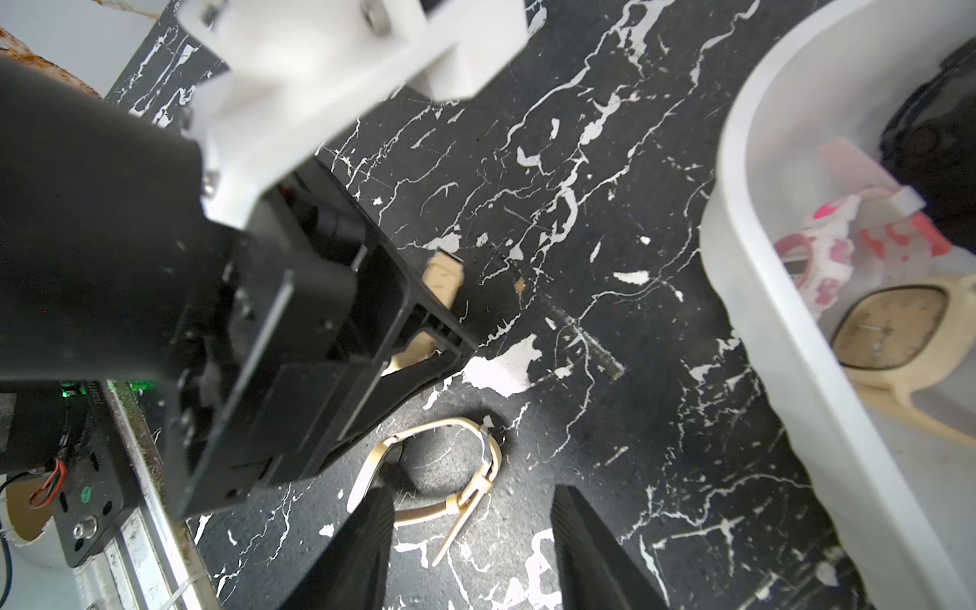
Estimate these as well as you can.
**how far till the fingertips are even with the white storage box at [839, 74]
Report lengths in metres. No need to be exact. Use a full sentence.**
Only counting the approach direction, the white storage box is forward of the fingertip plane by 0.07 m.

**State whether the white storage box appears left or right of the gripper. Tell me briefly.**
The white storage box lies to the gripper's right.

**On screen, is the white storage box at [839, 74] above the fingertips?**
Yes.

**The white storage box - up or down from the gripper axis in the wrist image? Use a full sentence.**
Aiming the end effector at the white storage box requires, in the camera image, a move up.

